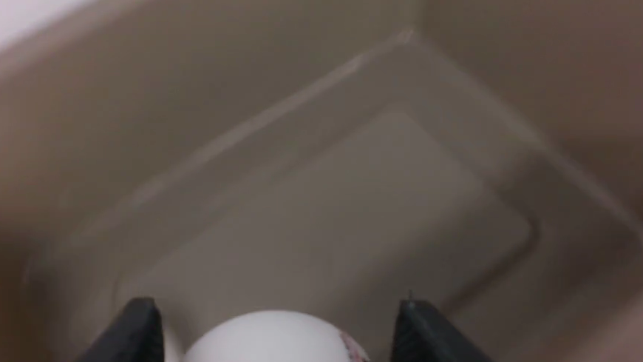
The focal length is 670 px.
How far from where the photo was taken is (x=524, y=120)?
342 millimetres

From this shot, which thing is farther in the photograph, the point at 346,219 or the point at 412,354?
the point at 346,219

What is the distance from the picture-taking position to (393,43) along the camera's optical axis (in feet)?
1.240

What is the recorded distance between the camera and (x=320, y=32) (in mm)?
360

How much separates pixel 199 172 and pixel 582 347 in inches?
8.05

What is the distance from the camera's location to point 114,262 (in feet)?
1.011

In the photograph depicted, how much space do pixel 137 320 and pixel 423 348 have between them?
0.146 ft

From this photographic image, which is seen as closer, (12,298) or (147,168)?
(12,298)

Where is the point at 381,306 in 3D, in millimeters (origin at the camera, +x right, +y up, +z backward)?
(26, -54, -289)

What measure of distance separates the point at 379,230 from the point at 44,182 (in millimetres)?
155

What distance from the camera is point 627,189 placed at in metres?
0.306

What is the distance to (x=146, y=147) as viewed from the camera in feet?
1.068

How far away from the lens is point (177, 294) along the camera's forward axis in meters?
0.297

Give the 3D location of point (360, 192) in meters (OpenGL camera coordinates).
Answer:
(0.019, -0.005, -0.323)

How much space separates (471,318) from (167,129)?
0.551ft

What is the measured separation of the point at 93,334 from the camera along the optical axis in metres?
0.288

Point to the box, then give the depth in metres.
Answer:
(307, 7), 0.345 metres

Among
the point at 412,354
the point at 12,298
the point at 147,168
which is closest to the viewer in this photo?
the point at 412,354
